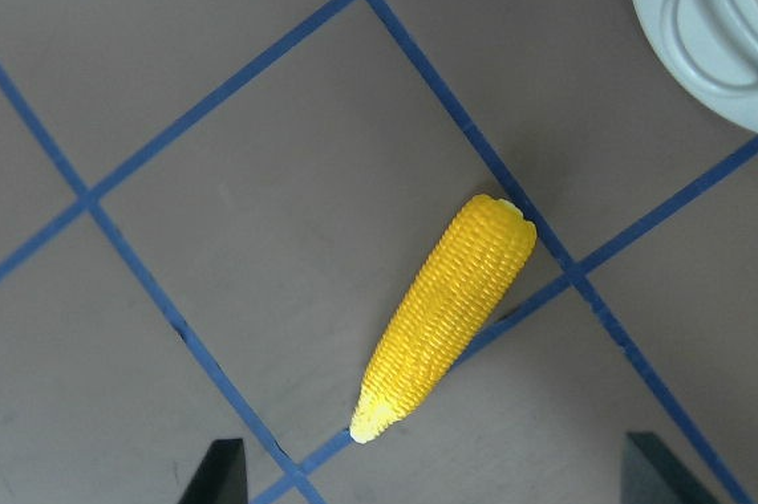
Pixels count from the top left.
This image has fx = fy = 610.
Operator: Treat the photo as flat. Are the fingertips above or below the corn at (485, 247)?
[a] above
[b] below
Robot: b
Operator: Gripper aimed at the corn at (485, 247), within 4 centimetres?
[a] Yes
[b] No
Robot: b
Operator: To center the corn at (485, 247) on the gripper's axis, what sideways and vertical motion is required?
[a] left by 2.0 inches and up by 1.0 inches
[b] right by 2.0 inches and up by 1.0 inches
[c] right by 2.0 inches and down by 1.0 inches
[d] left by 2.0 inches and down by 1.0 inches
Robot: b
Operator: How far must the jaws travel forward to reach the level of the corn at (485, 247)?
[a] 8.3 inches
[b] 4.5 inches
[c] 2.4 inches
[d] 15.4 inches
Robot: a
